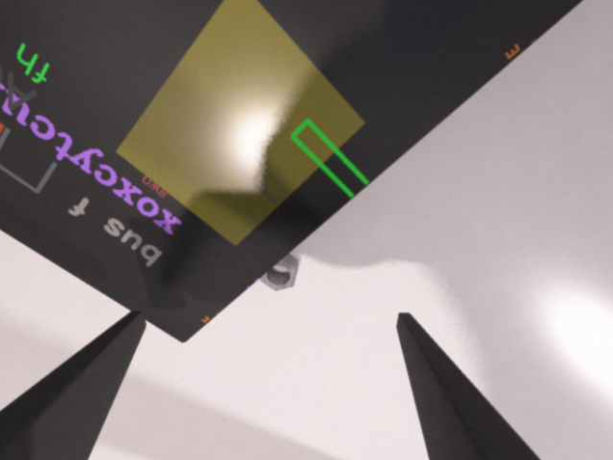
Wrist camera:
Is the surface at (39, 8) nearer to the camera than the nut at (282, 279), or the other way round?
The surface at (39, 8).
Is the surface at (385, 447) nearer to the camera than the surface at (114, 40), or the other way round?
The surface at (114, 40).
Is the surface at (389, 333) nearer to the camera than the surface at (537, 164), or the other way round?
The surface at (537, 164).
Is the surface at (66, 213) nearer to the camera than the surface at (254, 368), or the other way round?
The surface at (66, 213).
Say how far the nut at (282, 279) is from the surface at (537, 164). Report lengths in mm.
117mm.
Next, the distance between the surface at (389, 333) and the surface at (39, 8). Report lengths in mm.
183mm.
